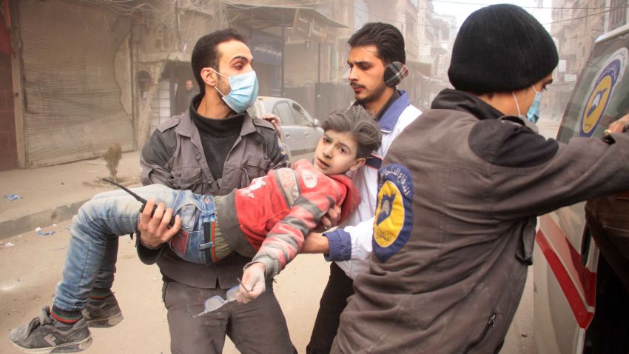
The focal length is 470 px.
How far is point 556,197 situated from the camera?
1087 millimetres

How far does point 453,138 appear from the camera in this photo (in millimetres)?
1173

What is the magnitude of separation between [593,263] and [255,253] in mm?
1335

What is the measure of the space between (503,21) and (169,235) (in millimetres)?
1428

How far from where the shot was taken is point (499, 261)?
4.00ft

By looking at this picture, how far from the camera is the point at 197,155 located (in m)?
2.19

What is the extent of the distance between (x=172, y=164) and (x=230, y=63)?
597 millimetres

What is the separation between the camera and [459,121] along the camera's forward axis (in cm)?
121

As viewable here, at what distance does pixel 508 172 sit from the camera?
1.09m

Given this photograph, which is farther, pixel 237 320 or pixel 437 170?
pixel 237 320

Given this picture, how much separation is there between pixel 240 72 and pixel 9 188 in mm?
6787

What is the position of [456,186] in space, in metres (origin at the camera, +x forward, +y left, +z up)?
(1.16, -0.35, -0.02)

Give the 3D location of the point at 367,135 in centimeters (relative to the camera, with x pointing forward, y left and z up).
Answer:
(202, -23, 18)

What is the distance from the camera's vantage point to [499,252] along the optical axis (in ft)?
3.98

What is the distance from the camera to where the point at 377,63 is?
7.93 ft

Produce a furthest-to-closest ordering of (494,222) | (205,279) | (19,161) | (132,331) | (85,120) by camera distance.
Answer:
(85,120) → (19,161) → (132,331) → (205,279) → (494,222)

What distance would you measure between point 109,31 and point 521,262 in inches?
472

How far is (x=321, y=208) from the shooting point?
6.16 ft

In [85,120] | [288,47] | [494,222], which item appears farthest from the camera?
[288,47]

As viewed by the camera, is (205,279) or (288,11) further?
(288,11)

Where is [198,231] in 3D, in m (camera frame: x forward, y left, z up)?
(1.98, 0.49, -0.23)

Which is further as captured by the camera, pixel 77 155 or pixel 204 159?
pixel 77 155

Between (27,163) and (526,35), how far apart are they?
9993 millimetres
